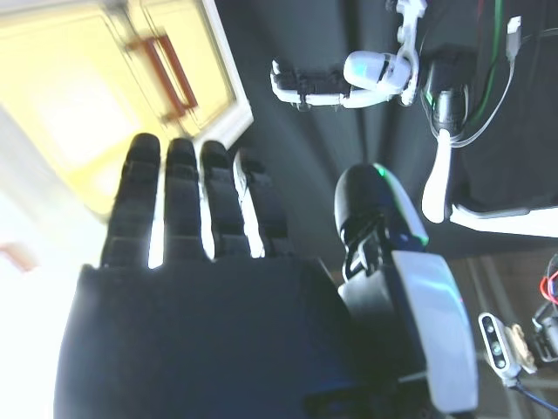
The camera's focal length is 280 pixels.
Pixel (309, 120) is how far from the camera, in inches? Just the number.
30.0
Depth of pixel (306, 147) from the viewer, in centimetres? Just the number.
80.9
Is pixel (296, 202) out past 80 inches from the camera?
No
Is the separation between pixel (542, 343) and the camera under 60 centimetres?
Yes
